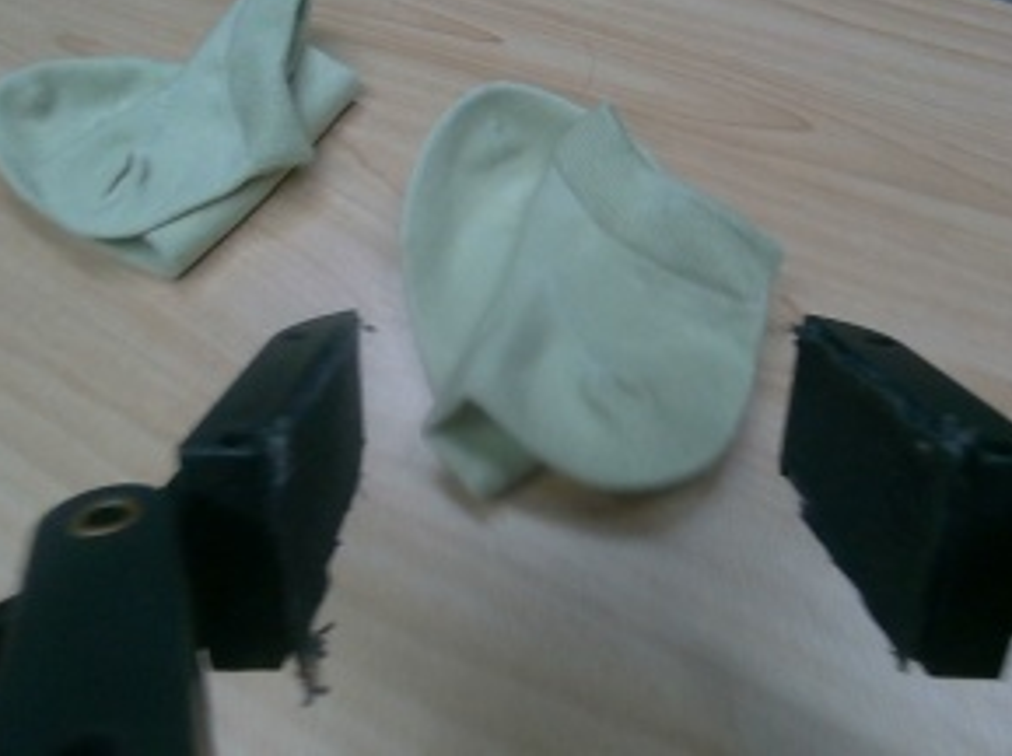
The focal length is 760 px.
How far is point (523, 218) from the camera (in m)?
0.188
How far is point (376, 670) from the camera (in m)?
0.146
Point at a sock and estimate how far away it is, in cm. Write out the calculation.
Position in the image: (586, 274)
Opposite edges: (407, 290), (768, 290)
Size in the image = 768 − 407 = 361 px
Real size ≈ 8.4 cm
Distance = focal length × real size / size in the image = 760 × 8.4 / 361 = 17.7 cm
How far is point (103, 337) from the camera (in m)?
0.193
